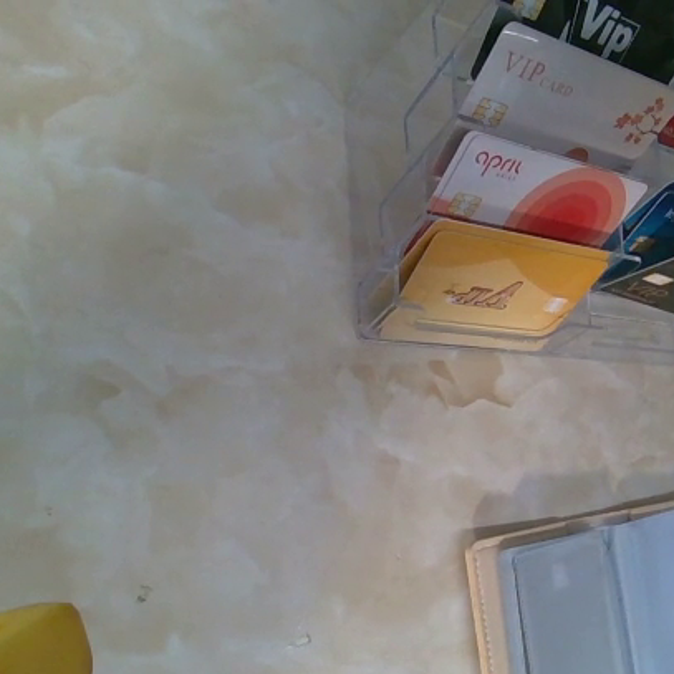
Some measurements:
In a right-to-left scan of the image, is the orange card @ 492,287 met after or before the midpoint? -> Before.
Which way should a virtual pan shift the view, right or left, so that the card holder @ 600,636 drifts toward the edge? -> Left.
Sorting detections by x ascending, would the orange card @ 492,287 come before or after an object sitting exactly at the image centre? -> After.
